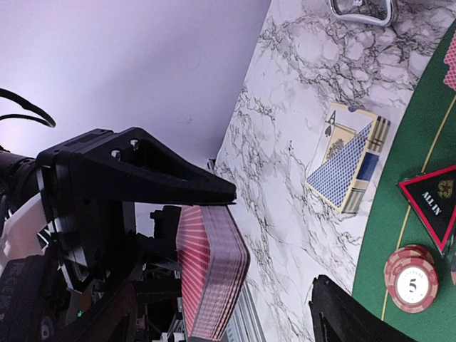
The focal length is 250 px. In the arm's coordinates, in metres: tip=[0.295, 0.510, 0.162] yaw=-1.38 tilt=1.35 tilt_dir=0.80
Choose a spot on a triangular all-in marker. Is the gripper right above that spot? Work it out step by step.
Triangular all-in marker: at (429, 192)
Where the gripper would land: (224, 293)
Error right in the image: about 0.040 m
Error up in the image: about 0.044 m
Image right, in the arm's axes = (cos(yaw), sin(yaw)) = (cos(-1.38), sin(-1.38)) = (0.190, -0.982)
Image up, in the arm's axes = (-sin(yaw), cos(yaw)) = (0.982, 0.190)
Move = error right * image right + error up * image up = 0.040 * (0.190, -0.982) + 0.044 * (0.982, 0.190) = (0.051, -0.031) m
Target = tip + move = (0.295, 0.510) + (0.051, -0.031) = (0.346, 0.479) m
Distance to move = sqrt(0.051^2 + (-0.031)^2) = 0.060 m
Lined up (within 0.02 m)? 0.060 >= 0.02, so no
